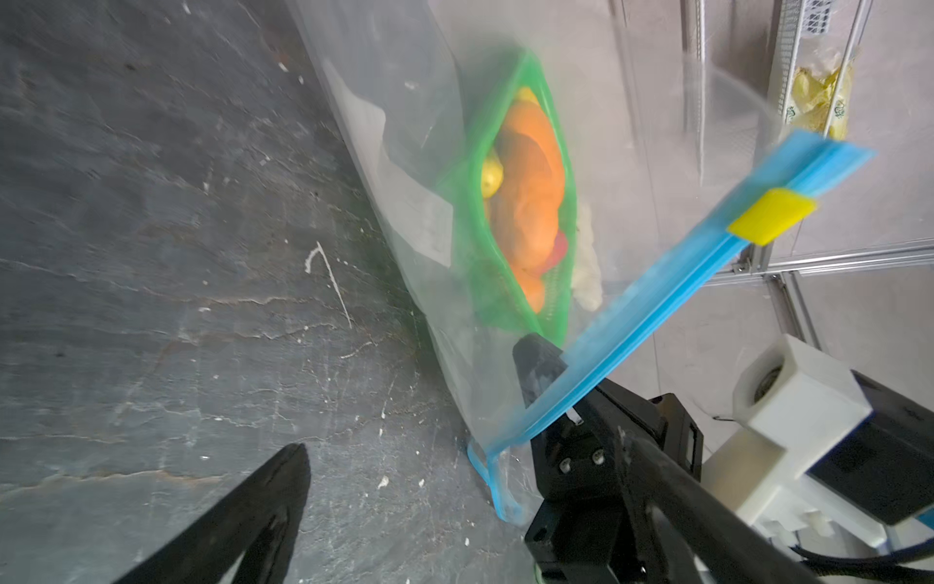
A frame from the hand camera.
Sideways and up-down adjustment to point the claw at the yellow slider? right 2.9in, up 2.6in
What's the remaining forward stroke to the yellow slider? 0.6in
